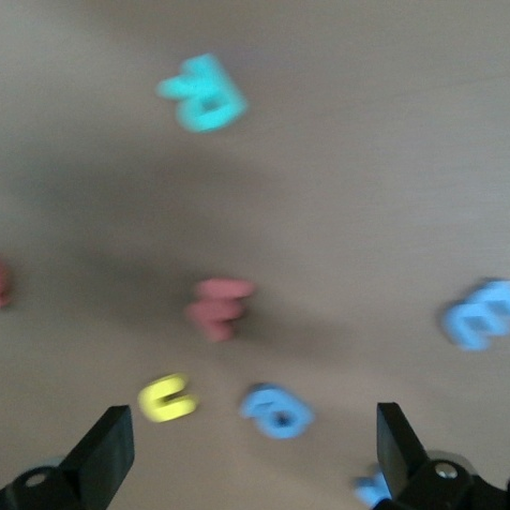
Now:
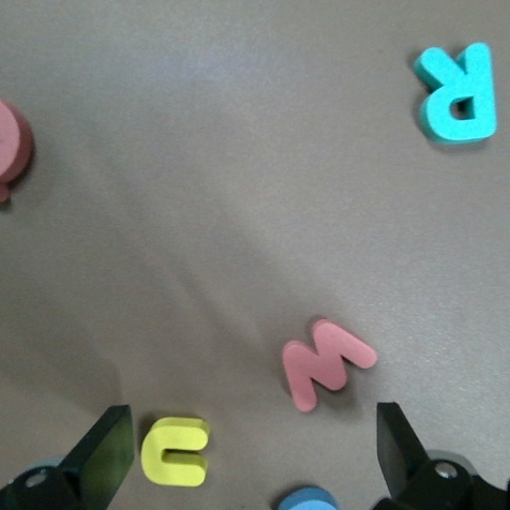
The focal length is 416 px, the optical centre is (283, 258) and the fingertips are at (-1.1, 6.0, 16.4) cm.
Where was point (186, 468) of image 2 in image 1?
[179, 404]
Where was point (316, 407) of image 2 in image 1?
[236, 335]
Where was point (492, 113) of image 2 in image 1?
[235, 98]
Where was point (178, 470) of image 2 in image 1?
[174, 407]
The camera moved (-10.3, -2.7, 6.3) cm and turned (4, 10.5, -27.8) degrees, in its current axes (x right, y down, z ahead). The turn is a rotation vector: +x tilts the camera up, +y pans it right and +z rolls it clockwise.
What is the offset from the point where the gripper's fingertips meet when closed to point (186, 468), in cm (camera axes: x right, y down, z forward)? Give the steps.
Same point in image 1: (179, 404)
Lens distortion: small
Corrected for the turn = (179, 404) rotated by (-4, -10.5, 27.8) degrees = (21, 357)
Shift in x = 21 - 186 = -165 px
Pixels from centre = 21 - 283 = -262 px
Depth = (focal length * move right - pixels from centre * move ahead) / shift = (416 * (-10.3) - (-262) * 6.3) / (-165) = (-4284.8 - (-1650.6)) / (-165) = -2634.2 / (-165) = 16.0 cm
Right of the camera = (x - centre x) * depth / focal length = (186 - 283) * 16.0 / 416 = -3.7 cm
Down from the camera = (y - centre y) * depth / focal length = (468 - 258) * 16.0 / 416 = 8.1 cm
From the fingertips = (right, down, depth) - fingertips = (-3.7, 8.1, 16.0) - (-1.1, 6.0, 16.4) = (-2.6, 2.1, -0.4) cm
Between the fingers? no
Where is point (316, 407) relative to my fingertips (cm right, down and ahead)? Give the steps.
Same point in image 1: (236, 335)
Lens distortion: small
Corrected for the turn = (236, 335) rotated by (-4, -10.5, 27.8) degrees = (118, 317)
Shift in x = 118 - 316 = -198 px
Pixels from centre = 118 - 283 = -165 px
Depth = (focal length * move right - pixels from centre * move ahead) / shift = (416 * (-10.3) - (-165) * 6.3) / (-198) = (-4284.8 - (-1039.5)) / (-198) = -3245.3 / (-198) = 16.4 cm
Right of the camera = (x - centre x) * depth / focal length = (316 - 283) * 16.4 / 416 = 1.3 cm
Down from the camera = (y - centre y) * depth / focal length = (407 - 258) * 16.4 / 416 = 5.9 cm
From the fingertips = (right, down, depth) - fingertips = (1.3, 5.9, 16.4) - (-1.1, 6.0, 16.4) = (2.4, -0.1, 0.0) cm
Between the fingers? maybe
